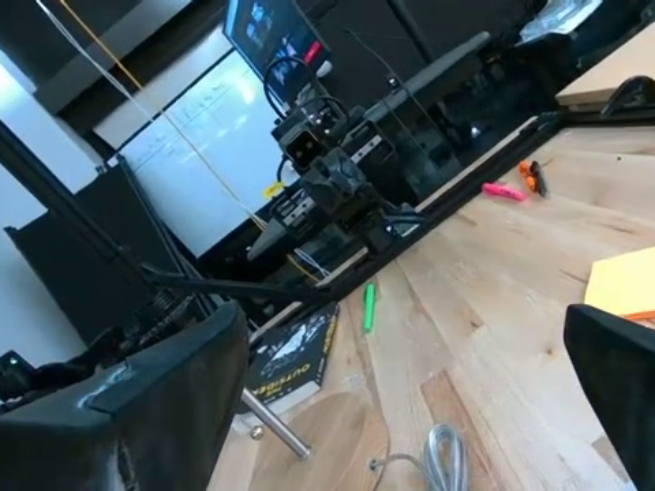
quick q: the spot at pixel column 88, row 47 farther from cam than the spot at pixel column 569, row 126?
Yes

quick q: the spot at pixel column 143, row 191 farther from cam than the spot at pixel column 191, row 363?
Yes

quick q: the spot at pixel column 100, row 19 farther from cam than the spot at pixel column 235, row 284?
Yes

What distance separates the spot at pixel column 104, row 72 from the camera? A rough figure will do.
3.2 m

